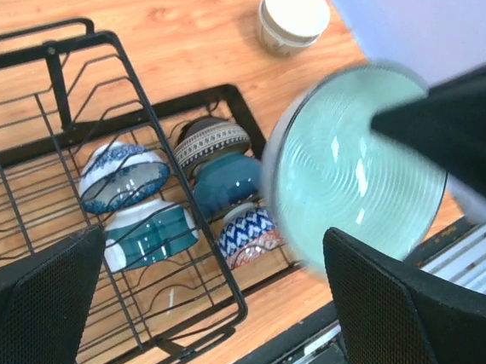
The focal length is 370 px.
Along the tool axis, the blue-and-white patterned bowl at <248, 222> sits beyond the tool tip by 173 millimeters.
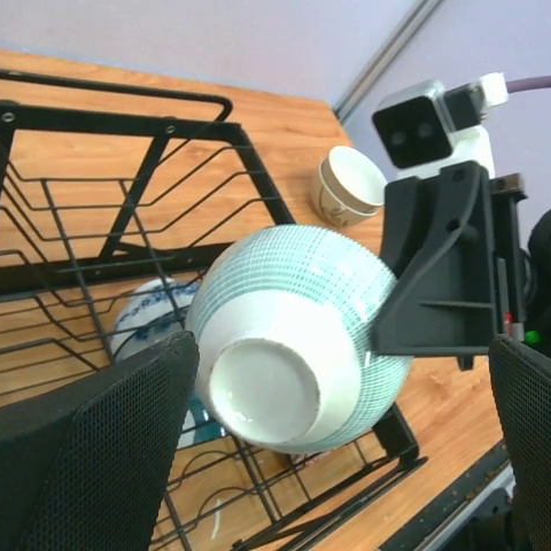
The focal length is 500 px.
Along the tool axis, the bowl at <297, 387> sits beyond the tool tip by 9 millimeters.
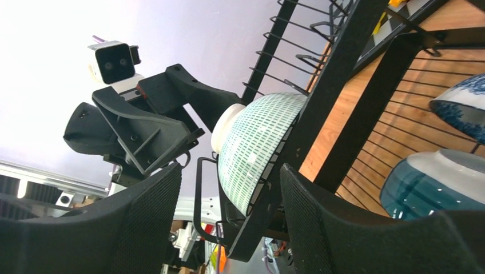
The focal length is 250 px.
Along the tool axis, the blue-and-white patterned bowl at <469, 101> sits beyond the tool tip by 60 millimeters.
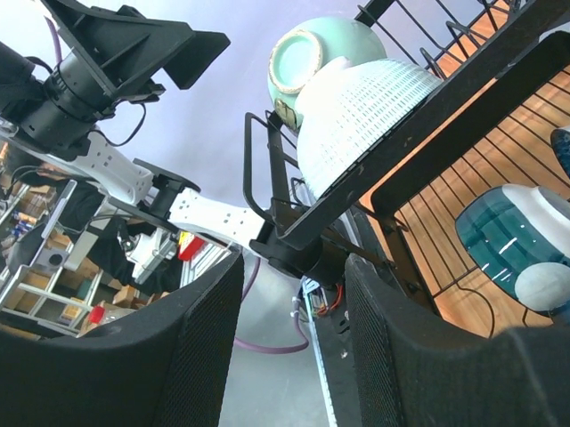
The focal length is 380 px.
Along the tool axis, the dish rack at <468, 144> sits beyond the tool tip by 302 millimeters.
